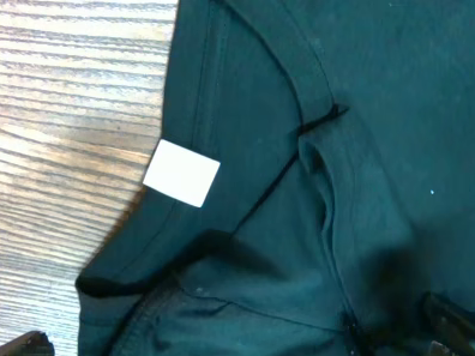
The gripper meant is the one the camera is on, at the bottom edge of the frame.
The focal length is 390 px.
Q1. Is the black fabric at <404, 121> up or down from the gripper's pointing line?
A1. up

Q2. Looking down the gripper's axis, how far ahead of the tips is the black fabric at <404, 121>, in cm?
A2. 15.2cm

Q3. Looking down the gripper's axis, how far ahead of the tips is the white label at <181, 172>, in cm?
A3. 13.4cm

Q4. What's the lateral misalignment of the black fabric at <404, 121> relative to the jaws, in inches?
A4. right: 3.7in

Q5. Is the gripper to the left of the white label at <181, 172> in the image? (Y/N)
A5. N

